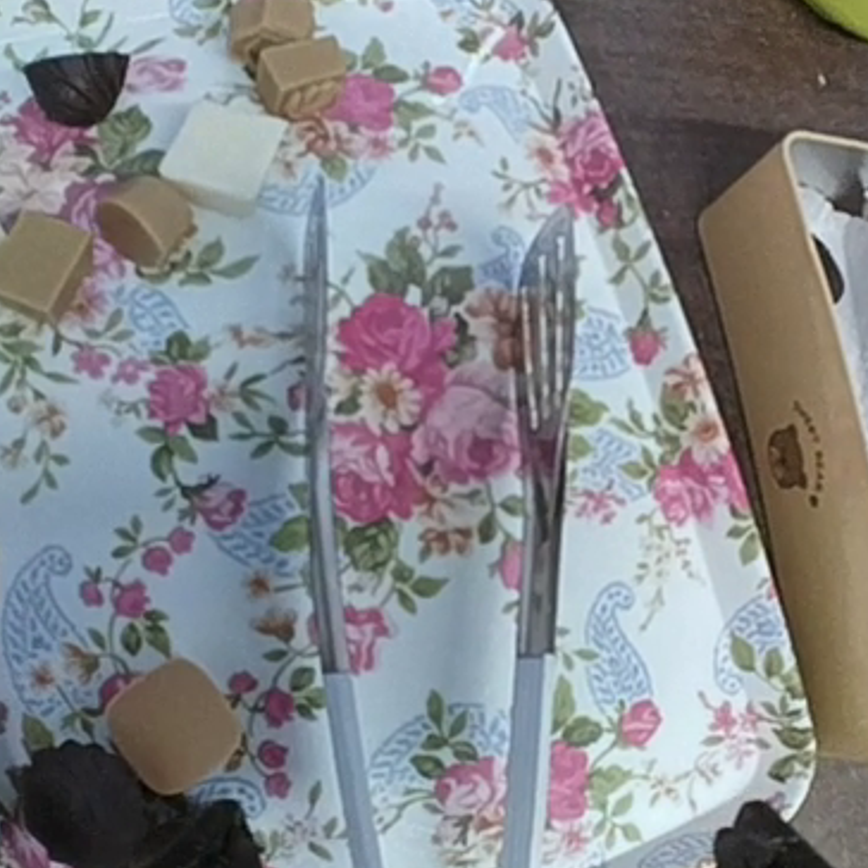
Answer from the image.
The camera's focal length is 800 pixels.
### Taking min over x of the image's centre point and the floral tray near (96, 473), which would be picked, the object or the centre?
The object.

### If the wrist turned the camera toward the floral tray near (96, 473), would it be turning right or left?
Left.

